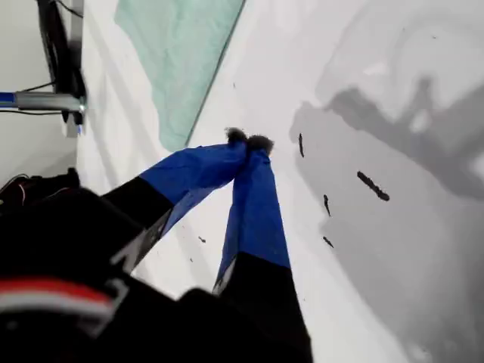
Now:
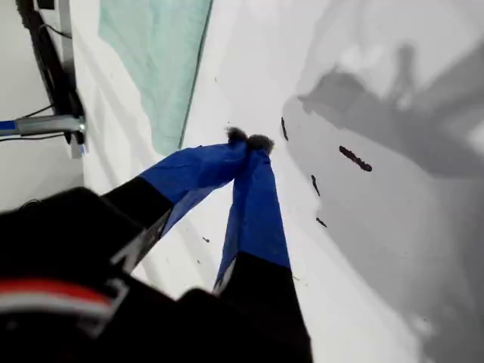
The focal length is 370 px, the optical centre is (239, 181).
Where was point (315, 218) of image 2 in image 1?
[322, 236]
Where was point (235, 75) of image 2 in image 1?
[256, 84]
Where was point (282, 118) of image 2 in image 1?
[300, 134]
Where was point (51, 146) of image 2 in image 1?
[47, 122]
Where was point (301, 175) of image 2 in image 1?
[311, 193]
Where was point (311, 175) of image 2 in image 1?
[324, 195]
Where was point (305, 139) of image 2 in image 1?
[322, 158]
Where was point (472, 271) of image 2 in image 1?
[477, 311]
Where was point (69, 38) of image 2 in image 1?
[80, 17]
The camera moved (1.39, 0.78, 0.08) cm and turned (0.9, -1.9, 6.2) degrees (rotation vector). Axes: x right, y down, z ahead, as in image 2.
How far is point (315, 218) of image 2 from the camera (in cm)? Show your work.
In image 1: (322, 236)
Lens distortion: small
With the camera's turn undone = (322, 236) rotated by (-0.9, 1.9, -6.2) degrees = (341, 232)
Parallax in x = 341 - 315 = 26 px
Pixels from centre = 341 - 239 = 102 px
Depth = (focal length × move right - pixels from centre × move ahead) / parallax = (370 × 1.39 - 102 × 0.08) / 26 = (514.3 - 8.16) / 26 = 506.14 / 26 = 19.5 cm
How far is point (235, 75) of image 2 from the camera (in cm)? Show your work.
In image 1: (256, 84)
Lens distortion: small
With the camera's turn undone = (256, 84) rotated by (-0.9, 1.9, -6.2) degrees = (258, 88)
Parallax in x = 258 - 235 = 23 px
Pixels from centre = 258 - 239 = 19 px
Depth = (focal length × move right - pixels from centre × move ahead) / parallax = (370 × 1.39 - 19 × 0.08) / 23 = (514.3 - 1.52) / 23 = 512.78 / 23 = 22.3 cm
